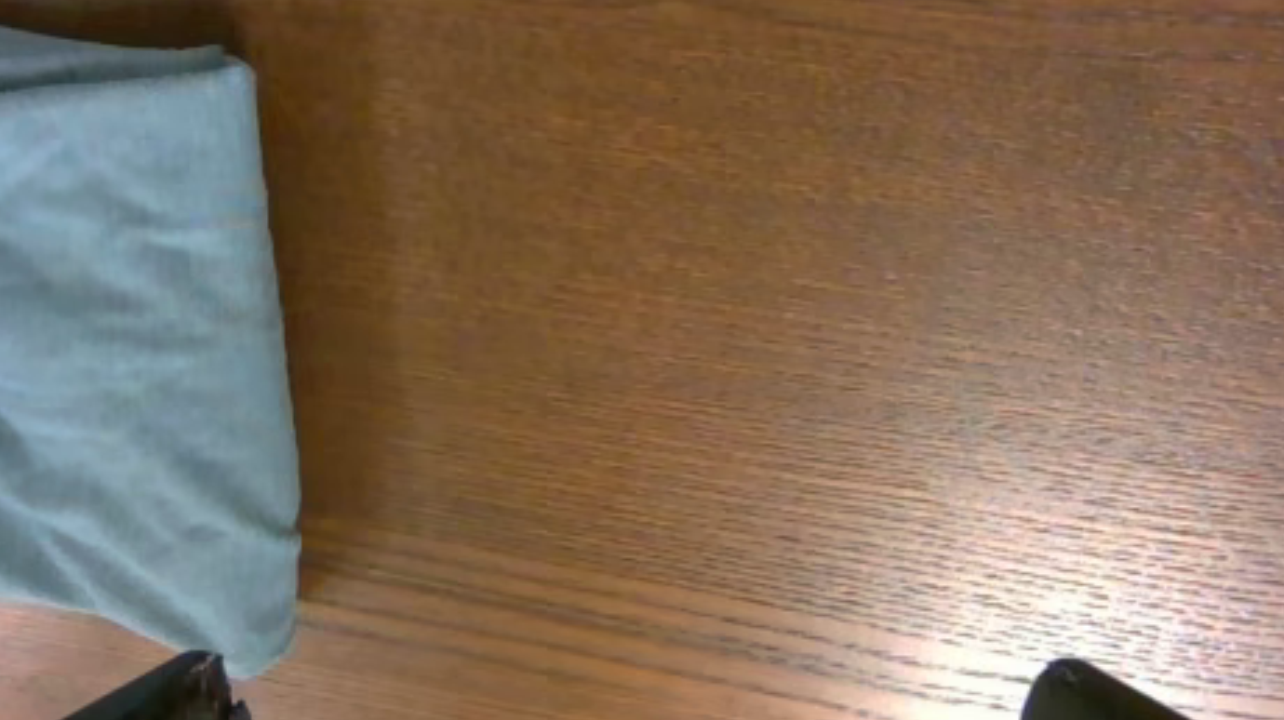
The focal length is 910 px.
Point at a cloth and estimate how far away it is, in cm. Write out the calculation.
Location: (18, 431)
Edge pixels: (20, 34), (20, 598)
Apparent size = 598 − 34 = 564 px
Physical size ≈ 13.9 cm
Distance from the camera = focal length × physical size / apparent size = 910 × 13.9 / 564 = 22.4 cm
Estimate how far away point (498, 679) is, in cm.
25.0
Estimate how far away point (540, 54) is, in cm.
18.7
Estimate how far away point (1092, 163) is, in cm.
18.0
